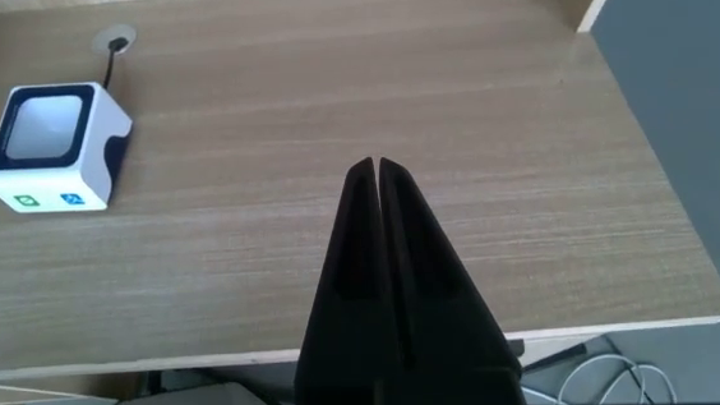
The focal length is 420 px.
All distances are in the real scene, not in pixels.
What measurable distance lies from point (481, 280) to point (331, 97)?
0.753 ft

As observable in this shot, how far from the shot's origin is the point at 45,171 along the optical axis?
33.0 cm

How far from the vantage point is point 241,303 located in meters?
0.325

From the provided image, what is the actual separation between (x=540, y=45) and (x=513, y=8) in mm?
63

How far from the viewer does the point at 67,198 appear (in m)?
0.351

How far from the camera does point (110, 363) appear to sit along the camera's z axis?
304mm

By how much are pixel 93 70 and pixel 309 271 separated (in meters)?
0.346

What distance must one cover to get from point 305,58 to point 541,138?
0.257 meters

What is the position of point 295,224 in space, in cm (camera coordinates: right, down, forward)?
(-5.6, 1.8, 35.8)

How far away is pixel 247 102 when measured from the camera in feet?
1.394

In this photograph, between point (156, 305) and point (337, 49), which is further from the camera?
point (337, 49)

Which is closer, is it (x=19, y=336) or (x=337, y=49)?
(x=19, y=336)

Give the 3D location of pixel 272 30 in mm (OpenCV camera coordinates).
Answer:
(-102, -201, 477)

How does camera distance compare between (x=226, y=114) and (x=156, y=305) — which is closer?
(x=156, y=305)

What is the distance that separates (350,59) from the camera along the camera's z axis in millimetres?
453

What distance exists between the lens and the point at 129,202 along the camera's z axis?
0.368m

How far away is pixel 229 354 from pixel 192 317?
0.139 feet

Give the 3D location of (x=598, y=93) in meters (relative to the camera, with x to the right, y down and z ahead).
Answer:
(0.239, -0.110, 0.429)

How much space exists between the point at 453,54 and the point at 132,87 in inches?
13.79

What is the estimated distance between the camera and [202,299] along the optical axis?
326 millimetres

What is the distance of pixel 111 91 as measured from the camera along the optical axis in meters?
0.434
